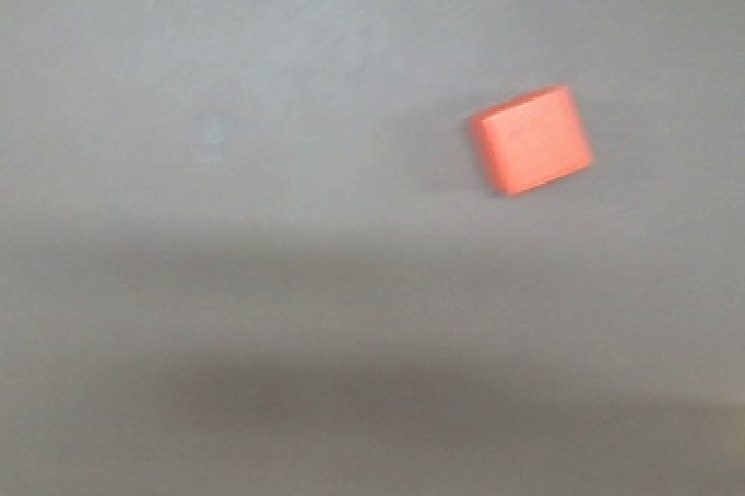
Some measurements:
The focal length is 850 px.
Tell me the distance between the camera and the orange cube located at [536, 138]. 50.6 cm
